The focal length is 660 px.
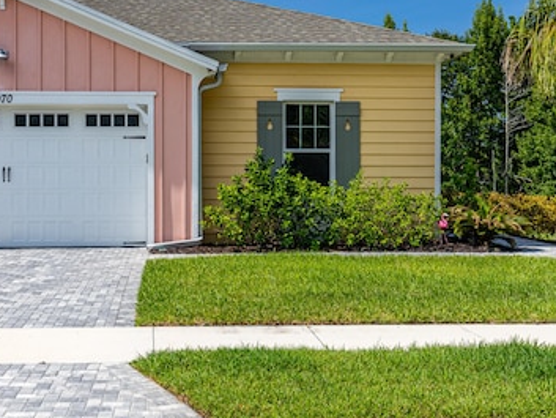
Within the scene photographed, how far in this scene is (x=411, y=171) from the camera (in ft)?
44.4

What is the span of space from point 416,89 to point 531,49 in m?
2.68

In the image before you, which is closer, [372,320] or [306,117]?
[372,320]

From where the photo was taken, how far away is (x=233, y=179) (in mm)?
11984

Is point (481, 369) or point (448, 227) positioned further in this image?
point (448, 227)

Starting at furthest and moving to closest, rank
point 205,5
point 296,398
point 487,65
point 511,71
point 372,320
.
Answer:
point 487,65, point 205,5, point 511,71, point 372,320, point 296,398

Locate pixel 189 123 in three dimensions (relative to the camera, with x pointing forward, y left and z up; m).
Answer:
(12.07, 1.64, 1.58)

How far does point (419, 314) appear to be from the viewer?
717 centimetres

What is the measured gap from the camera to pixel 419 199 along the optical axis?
12.5 m

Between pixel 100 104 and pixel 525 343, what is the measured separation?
8.55 meters

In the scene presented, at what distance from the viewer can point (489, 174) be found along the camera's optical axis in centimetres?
2768

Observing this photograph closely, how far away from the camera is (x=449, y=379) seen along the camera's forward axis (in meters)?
4.98

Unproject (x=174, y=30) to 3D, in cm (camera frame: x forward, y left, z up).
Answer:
(1344, 217, 371)

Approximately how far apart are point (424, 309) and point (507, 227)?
604 cm

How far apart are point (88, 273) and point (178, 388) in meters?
5.31

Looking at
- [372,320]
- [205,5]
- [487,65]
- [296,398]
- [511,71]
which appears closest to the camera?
[296,398]

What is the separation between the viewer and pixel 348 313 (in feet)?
23.5

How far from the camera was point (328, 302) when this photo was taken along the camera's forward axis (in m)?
7.66

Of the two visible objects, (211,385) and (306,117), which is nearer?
(211,385)

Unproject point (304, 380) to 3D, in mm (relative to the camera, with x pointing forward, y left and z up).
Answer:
(4873, -190, -1251)

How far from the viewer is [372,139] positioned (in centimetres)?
1342

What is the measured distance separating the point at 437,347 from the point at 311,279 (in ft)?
10.8

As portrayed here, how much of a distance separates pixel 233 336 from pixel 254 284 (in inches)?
92.2
